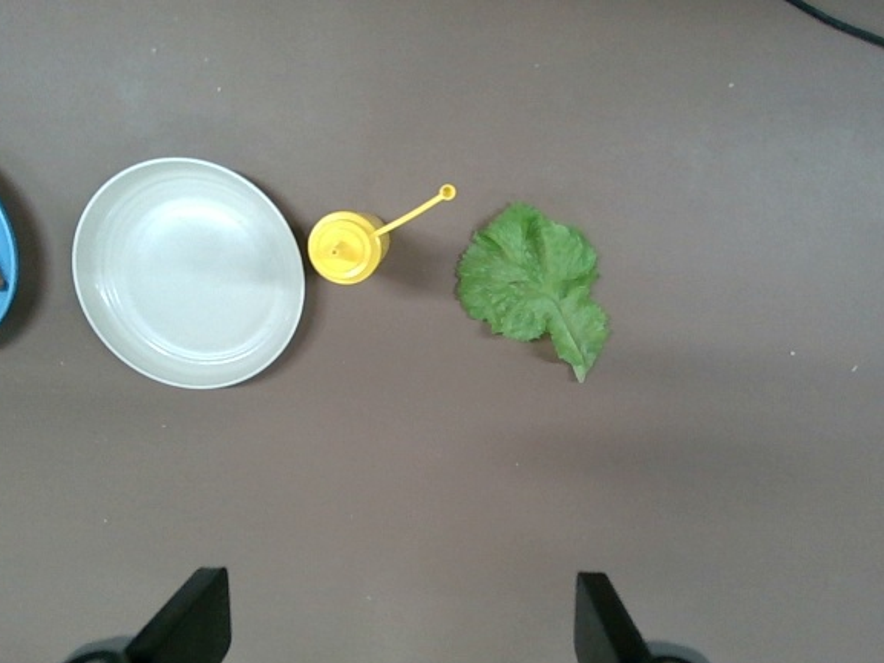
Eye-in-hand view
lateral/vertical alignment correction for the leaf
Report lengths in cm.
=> 8.5 cm to the right; 10.4 cm up
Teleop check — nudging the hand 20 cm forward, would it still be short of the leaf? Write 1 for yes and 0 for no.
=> 1
